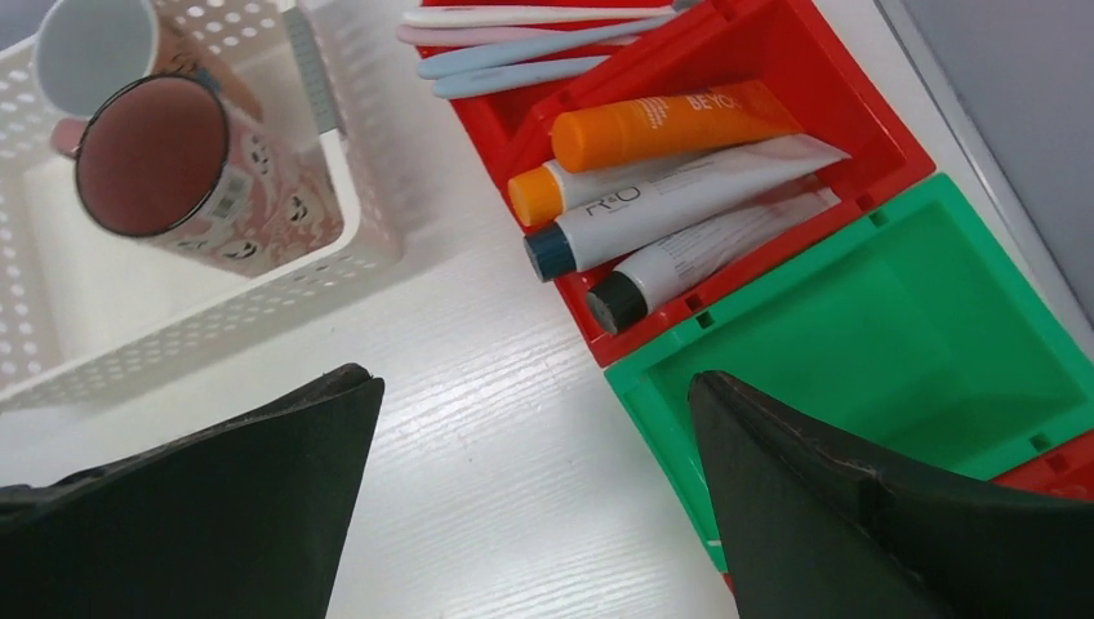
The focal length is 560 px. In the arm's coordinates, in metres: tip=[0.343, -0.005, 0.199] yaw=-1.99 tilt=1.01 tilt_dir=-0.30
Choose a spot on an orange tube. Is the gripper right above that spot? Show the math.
Orange tube: at (605, 136)
Where the gripper would land: (598, 374)
Error right in the picture ≈ 0.013 m
Error up in the picture ≈ 0.111 m
Picture right, in the arm's axes = (cos(yaw), sin(yaw)) = (cos(-1.99), sin(-1.99)) = (-0.407, -0.913)
Picture up, in the arm's axes = (-sin(yaw), cos(yaw)) = (0.913, -0.407)
Move = error right × picture right + error up × picture up = 0.013 × (-0.407, -0.913) + 0.111 × (0.913, -0.407) = (0.096, -0.057) m
Goal = tip + move = (0.343, -0.005) + (0.096, -0.057) = (0.439, -0.062) m
Length of the move = √(0.096² + (-0.057)²) = 0.112 m
Lined up (within 0.02 m)? 0.112 ≥ 0.02, so no
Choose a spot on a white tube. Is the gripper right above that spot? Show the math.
White tube: at (650, 209)
Where the gripper would land: (598, 374)
Error right in the picture ≈ 0.033 m
Error up in the picture ≈ 0.083 m
Picture right, in the arm's axes = (cos(yaw), sin(yaw)) = (cos(-1.99), sin(-1.99)) = (-0.407, -0.913)
Picture up, in the arm's axes = (-sin(yaw), cos(yaw)) = (0.913, -0.407)
Move = error right × picture right + error up × picture up = 0.033 × (-0.407, -0.913) + 0.083 × (0.913, -0.407) = (0.062, -0.064) m
Goal = tip + move = (0.343, -0.005) + (0.062, -0.064) = (0.405, -0.069) m
Length of the move = √(0.062² + (-0.064)²) = 0.089 m
Lined up (within 0.02 m)? 0.089 ≥ 0.02, so no
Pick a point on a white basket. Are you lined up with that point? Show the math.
White basket: at (97, 321)
Where the gripper would land: (598, 374)
Error right in the picture ≈ -0.365 m
Error up in the picture ≈ 0.037 m
Picture right, in the arm's axes = (cos(yaw), sin(yaw)) = (cos(-1.99), sin(-1.99)) = (-0.407, -0.913)
Picture up, in the arm's axes = (-sin(yaw), cos(yaw)) = (0.913, -0.407)
Move = error right × picture right + error up × picture up = -0.365 × (-0.407, -0.913) + 0.037 × (0.913, -0.407) = (0.182, 0.318) m
Goal = tip + move = (0.343, -0.005) + (0.182, 0.318) = (0.525, 0.313) m
Length of the move = √(0.182² + 0.318²) = 0.366 m
Lined up (within 0.02 m)? 0.366 ≥ 0.02, so no
